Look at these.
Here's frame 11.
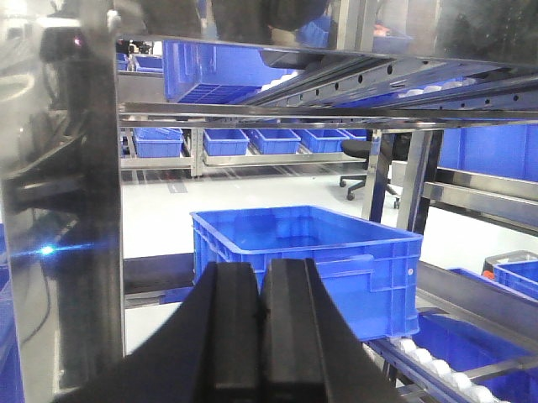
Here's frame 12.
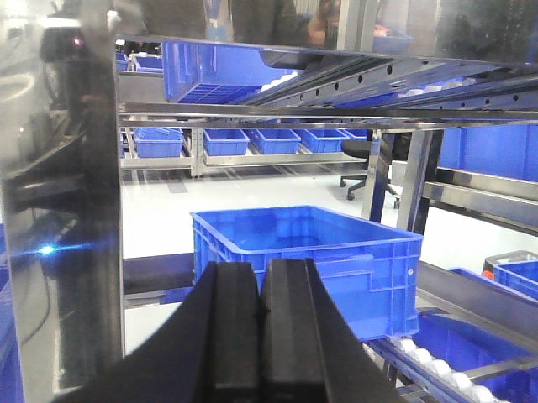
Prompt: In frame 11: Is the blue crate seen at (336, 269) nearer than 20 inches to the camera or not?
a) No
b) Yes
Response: a

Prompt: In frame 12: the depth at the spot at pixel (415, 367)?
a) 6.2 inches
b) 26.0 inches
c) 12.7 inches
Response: b

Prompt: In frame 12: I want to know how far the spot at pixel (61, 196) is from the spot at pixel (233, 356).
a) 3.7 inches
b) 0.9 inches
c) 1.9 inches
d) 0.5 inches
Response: a

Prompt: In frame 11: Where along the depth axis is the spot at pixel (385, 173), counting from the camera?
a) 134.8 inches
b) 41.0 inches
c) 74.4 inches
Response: b

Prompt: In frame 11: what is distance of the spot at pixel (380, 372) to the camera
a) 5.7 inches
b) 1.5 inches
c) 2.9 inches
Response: c

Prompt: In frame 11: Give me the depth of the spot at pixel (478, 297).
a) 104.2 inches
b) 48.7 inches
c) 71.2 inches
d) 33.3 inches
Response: d

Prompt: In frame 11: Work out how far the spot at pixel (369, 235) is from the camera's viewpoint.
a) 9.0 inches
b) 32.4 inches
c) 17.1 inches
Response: b

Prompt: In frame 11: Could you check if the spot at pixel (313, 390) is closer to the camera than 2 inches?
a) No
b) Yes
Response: a

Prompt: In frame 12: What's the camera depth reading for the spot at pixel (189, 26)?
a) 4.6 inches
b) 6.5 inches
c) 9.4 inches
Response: b

